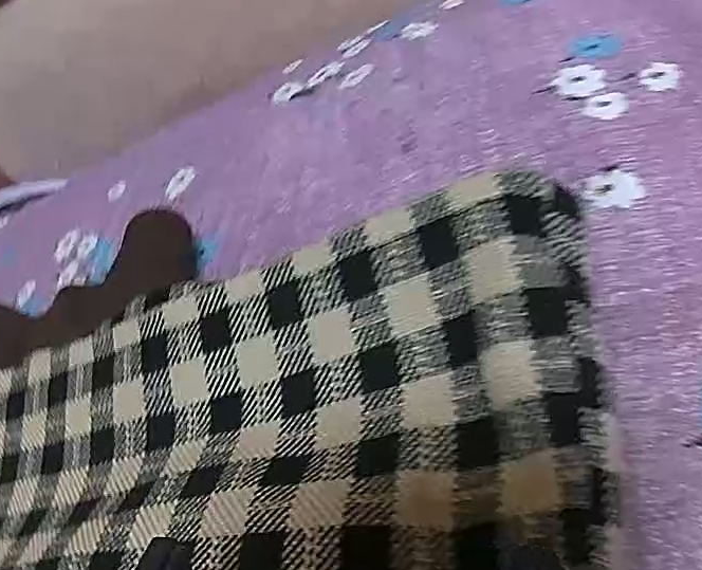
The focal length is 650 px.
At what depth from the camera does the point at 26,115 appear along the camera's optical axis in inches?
20.70

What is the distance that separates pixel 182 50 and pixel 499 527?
1.503 ft

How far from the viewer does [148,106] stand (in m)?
0.51

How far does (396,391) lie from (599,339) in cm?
7.0

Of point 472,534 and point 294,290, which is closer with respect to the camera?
point 472,534

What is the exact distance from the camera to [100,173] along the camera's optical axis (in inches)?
18.82

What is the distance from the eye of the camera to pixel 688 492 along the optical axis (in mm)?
148

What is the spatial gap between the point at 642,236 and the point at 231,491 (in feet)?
0.51

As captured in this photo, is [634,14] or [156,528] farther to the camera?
[634,14]

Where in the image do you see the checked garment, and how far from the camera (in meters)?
(315, 416), 0.175 meters

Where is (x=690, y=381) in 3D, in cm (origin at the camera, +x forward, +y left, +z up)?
(16.6, -9.6, -2.5)

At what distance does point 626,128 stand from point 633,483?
0.478 feet

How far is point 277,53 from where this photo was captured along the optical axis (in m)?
0.48

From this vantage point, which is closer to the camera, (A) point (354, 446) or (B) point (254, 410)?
(A) point (354, 446)

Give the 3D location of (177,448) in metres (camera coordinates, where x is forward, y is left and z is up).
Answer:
(0.195, 0.055, -0.051)

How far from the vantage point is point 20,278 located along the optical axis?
0.43m

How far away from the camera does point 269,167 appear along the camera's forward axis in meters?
0.35

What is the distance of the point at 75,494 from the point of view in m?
0.20
